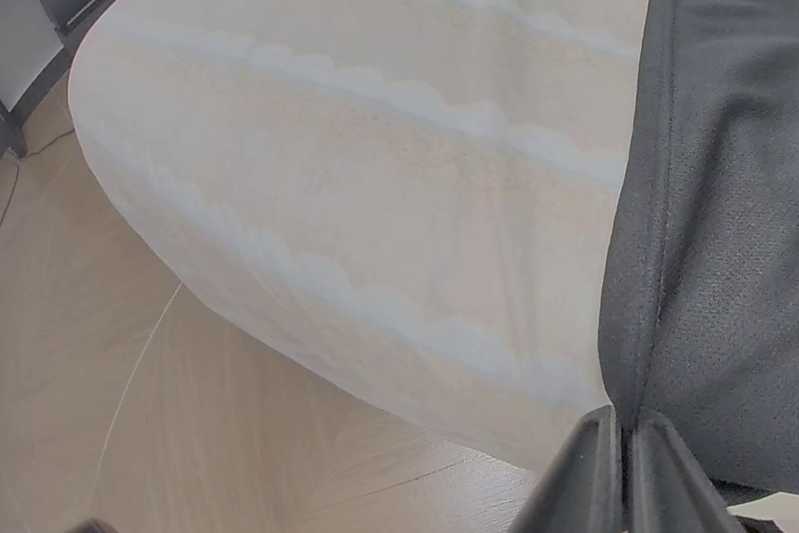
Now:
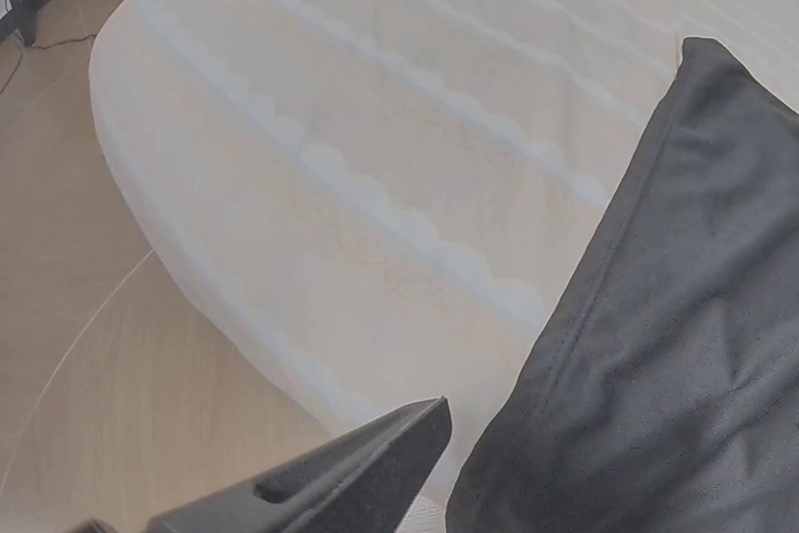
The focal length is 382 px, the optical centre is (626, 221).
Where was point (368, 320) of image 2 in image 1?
[316, 172]
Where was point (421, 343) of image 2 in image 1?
[373, 179]
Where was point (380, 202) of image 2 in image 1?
[328, 70]
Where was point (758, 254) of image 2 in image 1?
[756, 58]
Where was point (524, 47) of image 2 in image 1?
out of view
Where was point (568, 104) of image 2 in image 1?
out of view
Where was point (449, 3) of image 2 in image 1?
out of view
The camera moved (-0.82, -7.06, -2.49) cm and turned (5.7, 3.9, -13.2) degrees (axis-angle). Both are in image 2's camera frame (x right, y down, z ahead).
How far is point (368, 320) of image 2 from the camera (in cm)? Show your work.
In image 1: (316, 172)
Lens distortion: too large to triangulate
Depth ≈ 13.0 cm
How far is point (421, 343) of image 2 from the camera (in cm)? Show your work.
In image 1: (373, 179)
Lens distortion: too large to triangulate
Depth ≈ 13.5 cm
